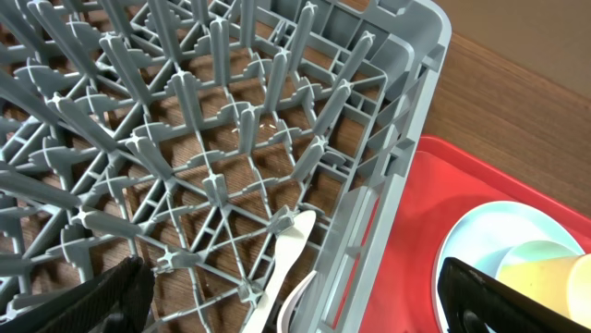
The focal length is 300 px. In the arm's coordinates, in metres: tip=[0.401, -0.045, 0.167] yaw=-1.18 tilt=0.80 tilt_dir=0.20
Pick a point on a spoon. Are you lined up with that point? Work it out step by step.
Spoon: pixel (292, 240)
Going straight down, the gripper lands at: (256, 270)
Gap right in the picture ≈ 0.026 m
Gap up in the picture ≈ 0.023 m
Picture right, in the arm's axes = (cos(yaw), sin(yaw)) = (cos(-1.18), sin(-1.18)) = (0.381, -0.925)
Picture up, in the arm's axes = (-sin(yaw), cos(yaw)) = (0.925, 0.381)
Move = gap right × picture right + gap up × picture up = 0.026 × (0.381, -0.925) + 0.023 × (0.925, 0.381) = (0.031, -0.015) m
New position = tip + move = (0.401, -0.045) + (0.031, -0.015) = (0.432, -0.060) m
Length of the move = √(0.031² + (-0.015)²) = 0.034 m
Lined up (within 0.02 m)? 0.034 ≥ 0.02, so no
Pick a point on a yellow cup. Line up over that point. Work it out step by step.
Yellow cup: pixel (552, 280)
Going straight down, the gripper lands at: (256, 270)
Gap right in the picture ≈ 0.216 m
Gap up in the picture ≈ -0.007 m
Picture right, in the arm's axes = (cos(yaw), sin(yaw)) = (cos(-1.18), sin(-1.18)) = (0.381, -0.925)
Picture up, in the arm's axes = (-sin(yaw), cos(yaw)) = (0.925, 0.381)
Move = gap right × picture right + gap up × picture up = 0.216 × (0.381, -0.925) + (-0.007) × (0.925, 0.381) = (0.076, -0.202) m
New position = tip + move = (0.401, -0.045) + (0.076, -0.202) = (0.477, -0.247) m
Length of the move = √(0.076² + (-0.202)²) = 0.216 m
Lined up before moving (within 0.02 m)? 0.216 ≥ 0.02, so no
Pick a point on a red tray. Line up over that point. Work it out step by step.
Red tray: pixel (454, 183)
Going straight down, the gripper lands at: (256, 270)
Gap right in the picture ≈ 0.212 m
Gap up in the picture ≈ 0.090 m
Picture right, in the arm's axes = (cos(yaw), sin(yaw)) = (cos(-1.18), sin(-1.18)) = (0.381, -0.925)
Picture up, in the arm's axes = (-sin(yaw), cos(yaw)) = (0.925, 0.381)
Move = gap right × picture right + gap up × picture up = 0.212 × (0.381, -0.925) + 0.090 × (0.925, 0.381) = (0.164, -0.162) m
New position = tip + move = (0.401, -0.045) + (0.164, -0.162) = (0.565, -0.207) m
Length of the move = √(0.164² + (-0.162)²) = 0.231 m
Lined up before moving (within 0.02 m)? 0.231 ≥ 0.02, so no
